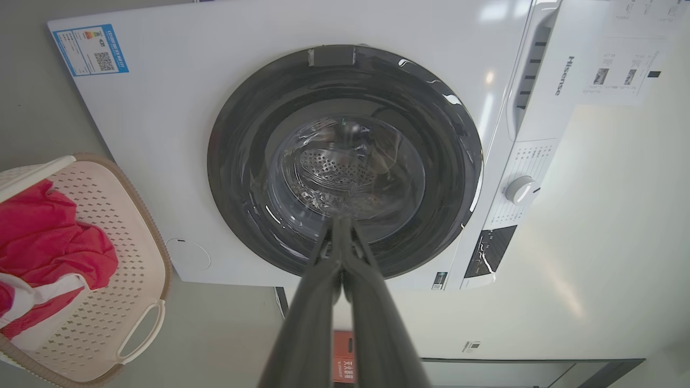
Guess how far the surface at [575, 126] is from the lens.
roughly 45.9 centimetres
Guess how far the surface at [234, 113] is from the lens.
roughly 42.7 centimetres
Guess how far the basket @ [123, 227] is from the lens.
roughly 46.1 centimetres
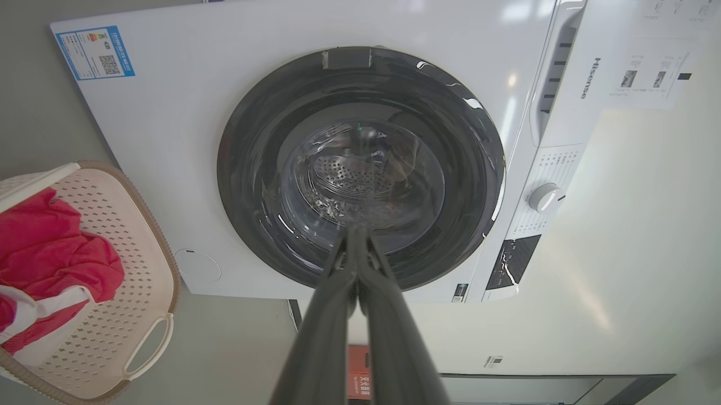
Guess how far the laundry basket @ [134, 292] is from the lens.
roughly 48.3 centimetres
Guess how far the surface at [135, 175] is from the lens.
roughly 52.4 centimetres
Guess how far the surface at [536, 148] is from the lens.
roughly 45.8 centimetres
